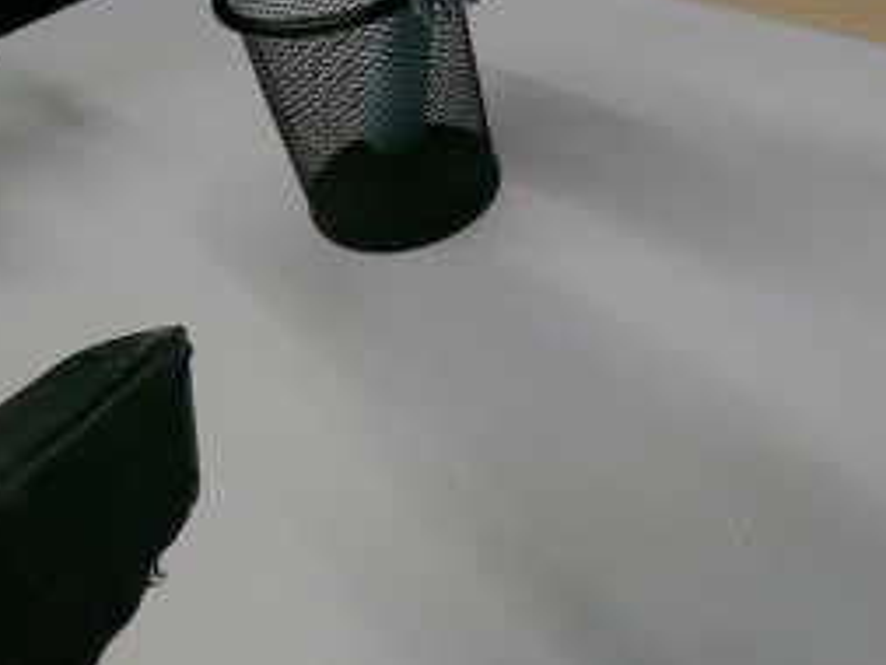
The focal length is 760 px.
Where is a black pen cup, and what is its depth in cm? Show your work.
Position in the image: (362, 61)
Edges: (278, 129), (468, 39)
Size in pixels = √((468 − 278)² + (129 − 39)²) = 210 px
True size ≈ 7.5 cm
Distance = focal length × true size / size in pixels = 760 × 7.5 / 210 = 27.1 cm
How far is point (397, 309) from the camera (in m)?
0.279
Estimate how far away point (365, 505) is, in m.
0.224
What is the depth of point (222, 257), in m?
0.320
